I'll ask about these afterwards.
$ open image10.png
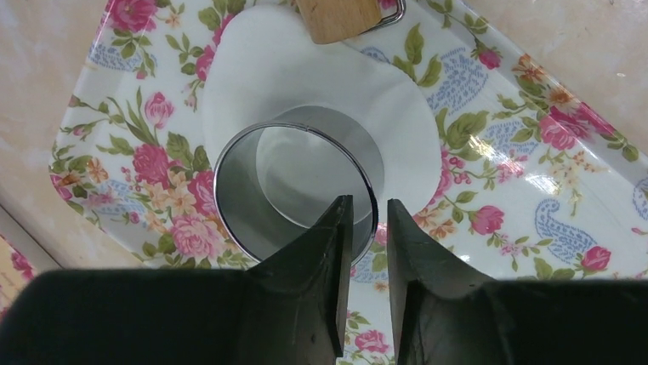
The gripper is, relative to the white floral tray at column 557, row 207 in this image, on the left.
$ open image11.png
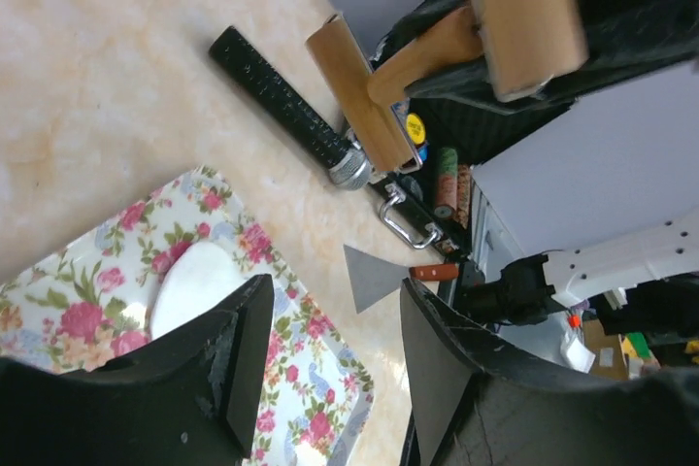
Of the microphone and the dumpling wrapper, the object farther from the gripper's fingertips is the microphone.
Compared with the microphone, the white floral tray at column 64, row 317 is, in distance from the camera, closer.
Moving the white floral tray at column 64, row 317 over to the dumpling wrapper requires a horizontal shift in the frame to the right.
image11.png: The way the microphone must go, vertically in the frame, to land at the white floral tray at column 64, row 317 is down.
